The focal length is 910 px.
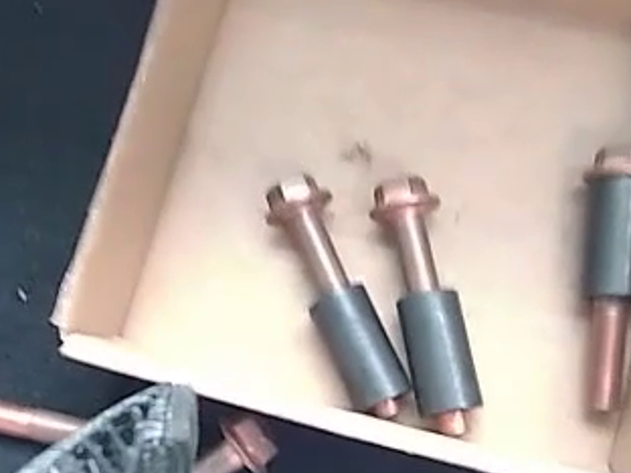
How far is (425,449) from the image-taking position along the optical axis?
22.6 centimetres

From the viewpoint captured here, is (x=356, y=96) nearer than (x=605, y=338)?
No

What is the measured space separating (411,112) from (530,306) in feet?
0.23

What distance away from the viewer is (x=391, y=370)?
25.5 cm

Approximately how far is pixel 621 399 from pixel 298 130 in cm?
12.5

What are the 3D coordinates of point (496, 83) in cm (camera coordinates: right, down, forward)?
(5.6, -4.7, 29.1)

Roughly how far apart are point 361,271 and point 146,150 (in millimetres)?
74

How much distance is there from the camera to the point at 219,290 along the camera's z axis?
0.925 feet

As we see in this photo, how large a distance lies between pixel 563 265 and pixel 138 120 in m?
0.13

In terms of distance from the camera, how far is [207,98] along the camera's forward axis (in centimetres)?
29.8

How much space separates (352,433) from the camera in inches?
9.00

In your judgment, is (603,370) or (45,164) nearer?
(603,370)

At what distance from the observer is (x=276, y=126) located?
294 millimetres

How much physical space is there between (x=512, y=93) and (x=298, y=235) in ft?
0.27

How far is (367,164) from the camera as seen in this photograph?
28.8 cm

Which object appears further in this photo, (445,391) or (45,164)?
(45,164)

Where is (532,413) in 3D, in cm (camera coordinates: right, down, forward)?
(6.2, 5.1, 26.4)

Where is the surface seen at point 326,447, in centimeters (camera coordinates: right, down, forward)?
(0.3, 6.3, 27.1)

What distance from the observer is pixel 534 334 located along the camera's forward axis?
0.27m

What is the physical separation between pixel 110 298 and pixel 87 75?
0.281 feet

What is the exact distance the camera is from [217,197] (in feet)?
0.95
